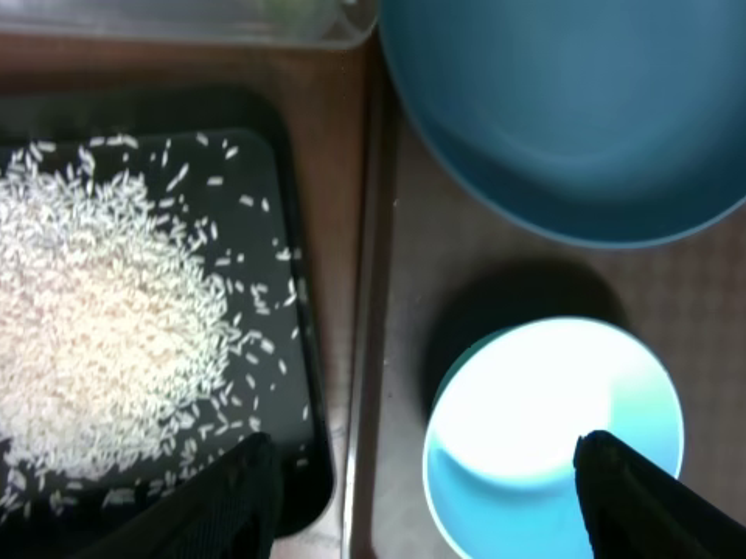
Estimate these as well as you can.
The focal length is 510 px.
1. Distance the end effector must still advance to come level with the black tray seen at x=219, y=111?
16.5 cm ahead.
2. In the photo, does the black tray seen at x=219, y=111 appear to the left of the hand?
yes
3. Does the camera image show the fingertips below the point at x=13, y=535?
No.
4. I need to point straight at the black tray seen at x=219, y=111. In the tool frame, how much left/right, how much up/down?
Move 9.2 cm to the left and 4.1 cm up.
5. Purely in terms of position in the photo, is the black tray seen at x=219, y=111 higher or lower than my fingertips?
The black tray seen at x=219, y=111 is higher in the photo.
